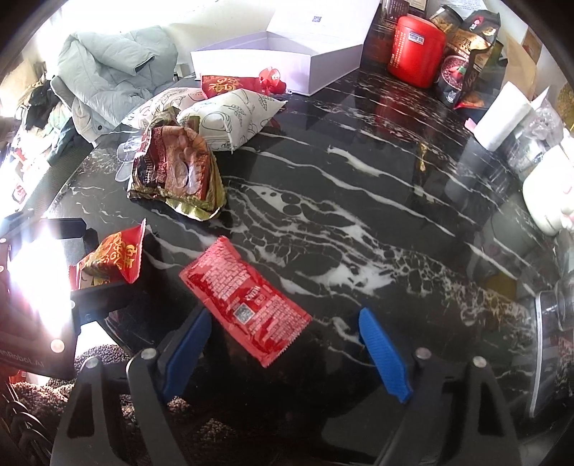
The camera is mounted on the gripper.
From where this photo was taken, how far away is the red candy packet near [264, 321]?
~11.8 cm.
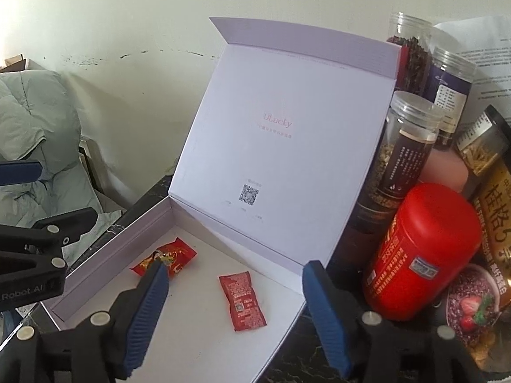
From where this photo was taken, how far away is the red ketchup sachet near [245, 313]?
~28.9 cm.
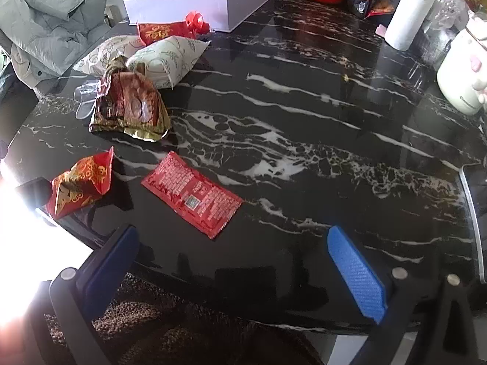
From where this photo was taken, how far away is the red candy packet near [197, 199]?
~17.2 cm.
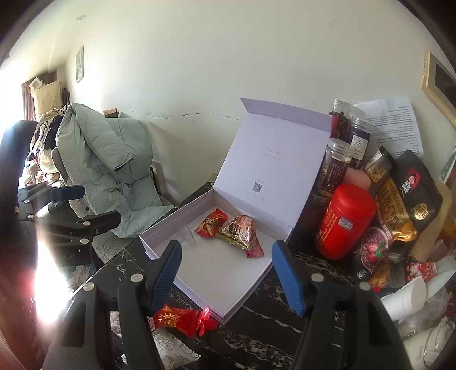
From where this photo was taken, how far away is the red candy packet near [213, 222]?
~39.5 cm.
